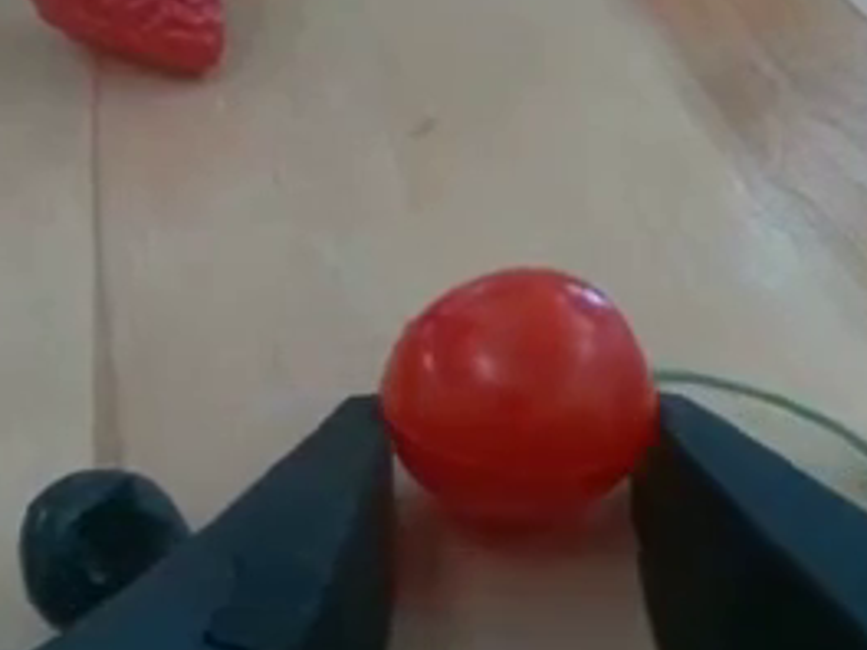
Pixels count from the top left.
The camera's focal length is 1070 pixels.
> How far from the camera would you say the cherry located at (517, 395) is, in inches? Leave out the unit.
3.7
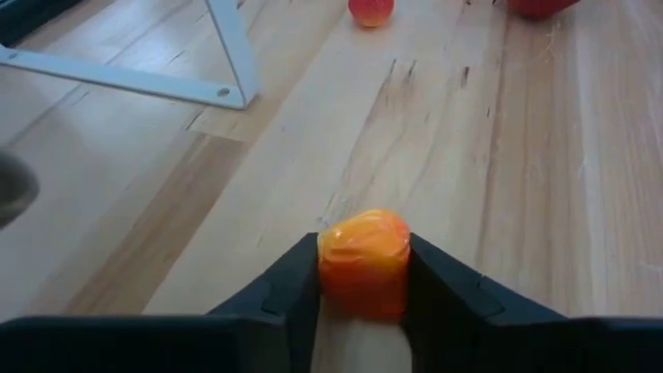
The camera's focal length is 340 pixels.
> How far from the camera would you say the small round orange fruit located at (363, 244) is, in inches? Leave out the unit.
3.3
